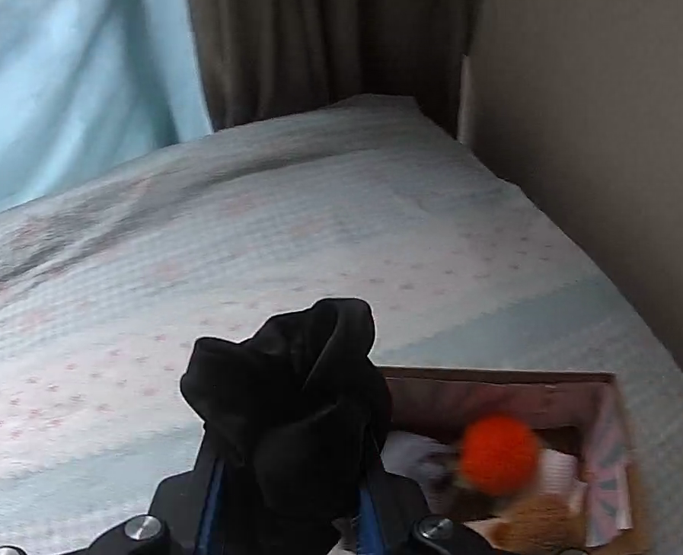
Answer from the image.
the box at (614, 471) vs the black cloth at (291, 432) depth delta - 21.9 cm
